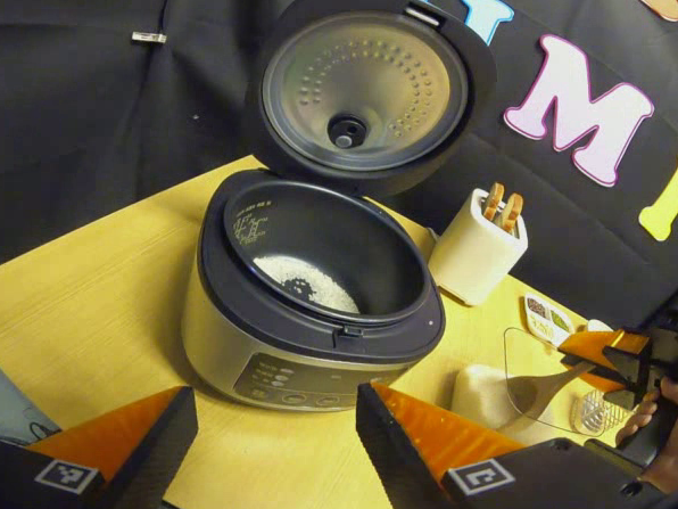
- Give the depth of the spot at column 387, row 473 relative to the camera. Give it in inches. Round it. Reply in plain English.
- Estimated at 4 inches.
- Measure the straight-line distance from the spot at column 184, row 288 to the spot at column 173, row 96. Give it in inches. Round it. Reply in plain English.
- Just about 28 inches.
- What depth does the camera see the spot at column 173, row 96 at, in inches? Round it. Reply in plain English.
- That's 32 inches.
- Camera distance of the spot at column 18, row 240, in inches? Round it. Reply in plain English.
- Somewhere near 26 inches.
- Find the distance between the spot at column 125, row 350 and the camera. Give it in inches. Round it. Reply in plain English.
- The camera is 12 inches from the spot at column 125, row 350.
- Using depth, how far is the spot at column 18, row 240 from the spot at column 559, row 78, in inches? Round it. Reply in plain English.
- I get 56 inches.
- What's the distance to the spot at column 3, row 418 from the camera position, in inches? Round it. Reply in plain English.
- Maybe 7 inches.
